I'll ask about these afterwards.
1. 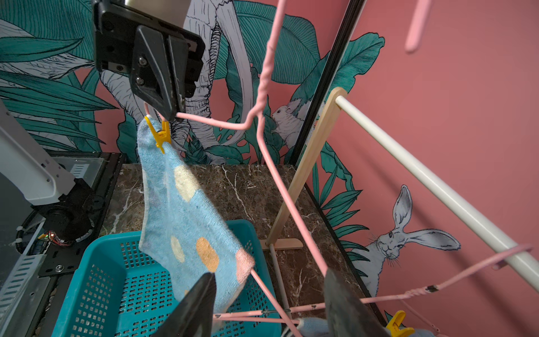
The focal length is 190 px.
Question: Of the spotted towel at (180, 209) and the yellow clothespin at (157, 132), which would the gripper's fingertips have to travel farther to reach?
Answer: yellow clothespin

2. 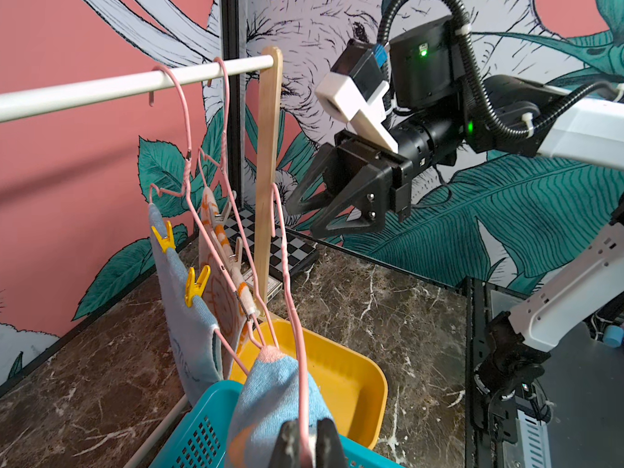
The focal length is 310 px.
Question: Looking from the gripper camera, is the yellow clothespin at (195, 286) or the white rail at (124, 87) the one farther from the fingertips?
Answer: yellow clothespin

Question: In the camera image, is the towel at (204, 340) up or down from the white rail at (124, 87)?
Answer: down

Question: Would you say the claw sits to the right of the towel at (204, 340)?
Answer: yes

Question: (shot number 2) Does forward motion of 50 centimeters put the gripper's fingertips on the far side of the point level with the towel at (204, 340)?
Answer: yes

